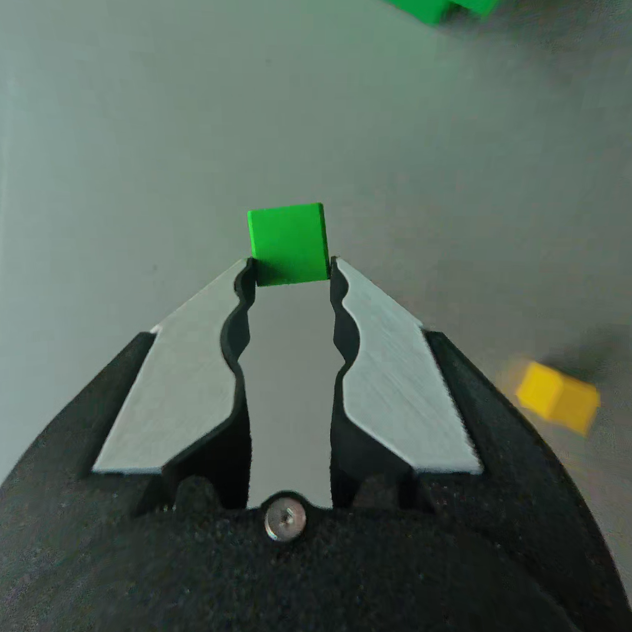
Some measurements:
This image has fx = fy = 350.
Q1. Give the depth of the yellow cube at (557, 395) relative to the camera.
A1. Approx. 8.3 inches

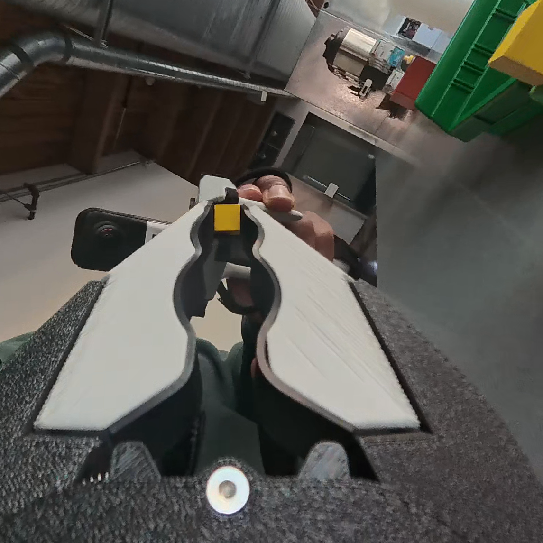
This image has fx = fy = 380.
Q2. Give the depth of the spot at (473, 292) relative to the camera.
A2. Approx. 12.8 inches

